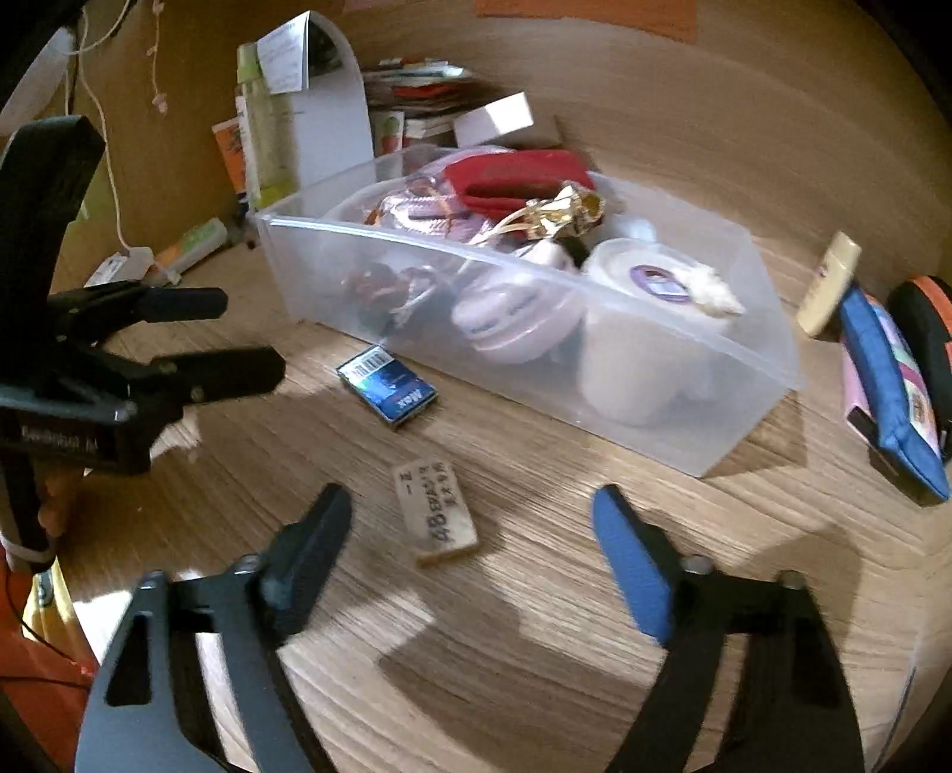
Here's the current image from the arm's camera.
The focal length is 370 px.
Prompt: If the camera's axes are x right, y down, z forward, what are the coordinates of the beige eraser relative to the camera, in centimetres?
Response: (-1.2, 4.2, 12.8)

